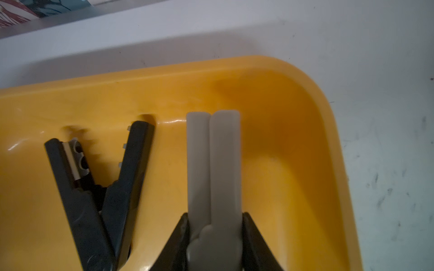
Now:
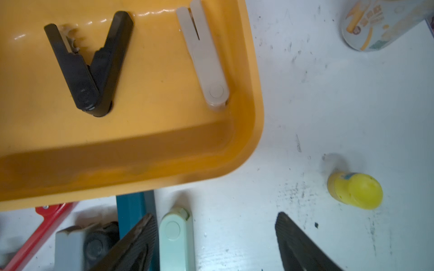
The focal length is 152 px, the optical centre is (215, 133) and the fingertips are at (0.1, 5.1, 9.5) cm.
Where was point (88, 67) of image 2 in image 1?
[99, 216]
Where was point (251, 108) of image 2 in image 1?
out of view
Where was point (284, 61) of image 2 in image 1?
[367, 203]
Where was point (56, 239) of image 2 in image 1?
out of view
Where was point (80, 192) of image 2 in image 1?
out of view
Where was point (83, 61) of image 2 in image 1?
[92, 206]
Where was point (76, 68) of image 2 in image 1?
[85, 219]
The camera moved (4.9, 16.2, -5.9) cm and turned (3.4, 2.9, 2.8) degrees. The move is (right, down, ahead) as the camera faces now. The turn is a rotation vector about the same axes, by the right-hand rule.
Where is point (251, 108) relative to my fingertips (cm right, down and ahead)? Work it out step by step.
Match in image 1: out of view, so can't triangulate
Estimated depth ≈ 14.2 cm
Right of the camera = (x − centre x) × depth ÷ focal length = (251 − 215) × 14.2 ÷ 152 = 3.4 cm
Down from the camera = (y − centre y) × depth ÷ focal length = (108 − 133) × 14.2 ÷ 152 = -2.3 cm
From the fingertips = (right, down, depth) − fingertips = (3.4, -2.3, 14.2) − (0.1, 5.1, 9.5) = (3.3, -7.4, 4.7) cm
Is that point where the fingertips would close? no
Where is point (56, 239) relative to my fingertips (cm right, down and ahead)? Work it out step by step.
Match in image 1: out of view, so can't triangulate
Estimated depth ≈ 16.8 cm
Right of the camera ≈ -17.6 cm
Down from the camera ≈ 10.9 cm
From the fingertips = (right, down, depth) − fingertips = (-17.6, 10.9, 16.8) − (0.1, 5.1, 9.5) = (-17.7, 5.8, 7.3) cm
Is that point where the fingertips would close? no
